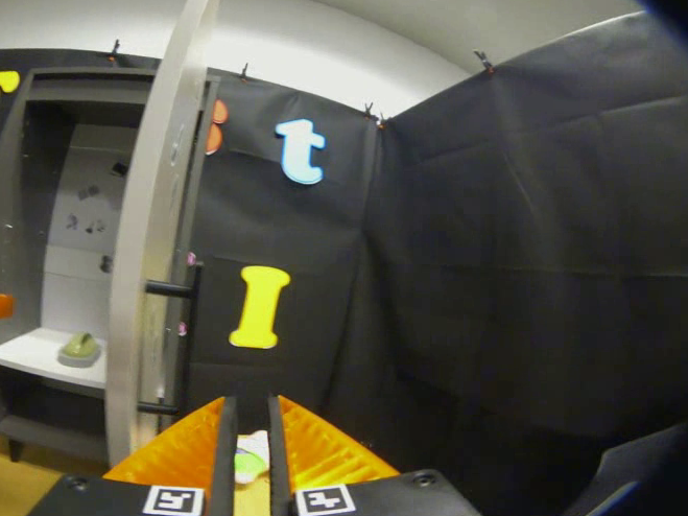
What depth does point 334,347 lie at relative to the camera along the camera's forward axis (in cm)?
107.4

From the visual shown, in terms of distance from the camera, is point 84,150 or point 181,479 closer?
point 181,479

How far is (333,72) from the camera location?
1484mm

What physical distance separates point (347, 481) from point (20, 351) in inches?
23.26

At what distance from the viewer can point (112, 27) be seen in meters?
0.909

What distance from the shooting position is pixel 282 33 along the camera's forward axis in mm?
1366

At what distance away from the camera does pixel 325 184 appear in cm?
105.1

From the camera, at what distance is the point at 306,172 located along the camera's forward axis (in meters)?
1.009

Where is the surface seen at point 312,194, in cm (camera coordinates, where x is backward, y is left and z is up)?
(-102.8, 9.4, 22.2)

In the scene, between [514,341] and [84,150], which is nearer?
[84,150]

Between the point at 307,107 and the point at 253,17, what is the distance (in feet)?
2.999

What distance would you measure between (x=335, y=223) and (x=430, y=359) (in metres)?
0.550

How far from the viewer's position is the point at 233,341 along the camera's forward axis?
91.2 cm

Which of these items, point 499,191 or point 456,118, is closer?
point 499,191

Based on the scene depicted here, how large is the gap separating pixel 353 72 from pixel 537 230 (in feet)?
4.685

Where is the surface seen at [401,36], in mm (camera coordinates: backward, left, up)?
(-1916, -550, 1751)

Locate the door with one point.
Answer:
(147,229)

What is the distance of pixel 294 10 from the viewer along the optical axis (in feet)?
4.690
